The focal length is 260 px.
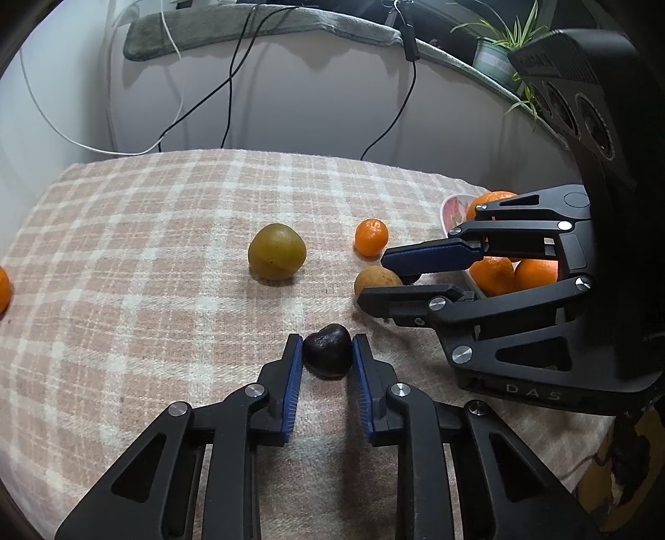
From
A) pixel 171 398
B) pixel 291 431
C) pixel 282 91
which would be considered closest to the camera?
pixel 291 431

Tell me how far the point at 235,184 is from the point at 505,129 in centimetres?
57.3

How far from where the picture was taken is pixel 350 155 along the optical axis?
1.430 ft

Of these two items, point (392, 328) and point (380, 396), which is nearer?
point (380, 396)

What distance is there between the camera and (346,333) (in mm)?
120

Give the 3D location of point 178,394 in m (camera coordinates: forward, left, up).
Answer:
(0.095, 0.070, -0.055)

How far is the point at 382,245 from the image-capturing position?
173mm

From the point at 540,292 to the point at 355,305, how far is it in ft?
0.34

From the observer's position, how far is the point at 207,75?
26.8cm

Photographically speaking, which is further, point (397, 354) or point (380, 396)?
point (397, 354)

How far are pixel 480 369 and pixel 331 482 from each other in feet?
0.26

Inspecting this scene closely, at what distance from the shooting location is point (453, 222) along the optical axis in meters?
0.20

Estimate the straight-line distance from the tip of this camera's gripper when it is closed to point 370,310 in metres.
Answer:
0.03

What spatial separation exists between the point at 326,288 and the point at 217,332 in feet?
0.23

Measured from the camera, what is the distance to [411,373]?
0.13 m

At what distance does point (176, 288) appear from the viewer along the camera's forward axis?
13.0 centimetres

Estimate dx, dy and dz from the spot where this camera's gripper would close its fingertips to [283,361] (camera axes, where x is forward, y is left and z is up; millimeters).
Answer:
(-31, 18, 0)

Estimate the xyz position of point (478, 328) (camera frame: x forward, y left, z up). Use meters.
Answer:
(0.081, -0.056, -0.019)

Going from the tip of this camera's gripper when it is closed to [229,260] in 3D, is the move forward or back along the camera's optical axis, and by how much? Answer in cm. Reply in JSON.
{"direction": "forward", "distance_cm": 2.1}

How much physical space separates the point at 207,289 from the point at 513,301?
0.15 meters

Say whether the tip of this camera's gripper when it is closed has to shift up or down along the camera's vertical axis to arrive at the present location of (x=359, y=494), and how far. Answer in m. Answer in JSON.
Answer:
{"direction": "down", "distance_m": 0.064}

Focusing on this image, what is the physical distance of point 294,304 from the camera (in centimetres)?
14.4

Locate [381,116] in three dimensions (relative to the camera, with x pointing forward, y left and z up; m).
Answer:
(0.379, -0.095, 0.281)

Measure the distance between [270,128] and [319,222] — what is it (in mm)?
288

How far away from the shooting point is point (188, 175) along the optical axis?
19.7cm

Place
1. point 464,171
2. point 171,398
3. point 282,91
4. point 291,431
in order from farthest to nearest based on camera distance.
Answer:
1. point 464,171
2. point 282,91
3. point 171,398
4. point 291,431

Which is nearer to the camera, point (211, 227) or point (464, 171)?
point (211, 227)
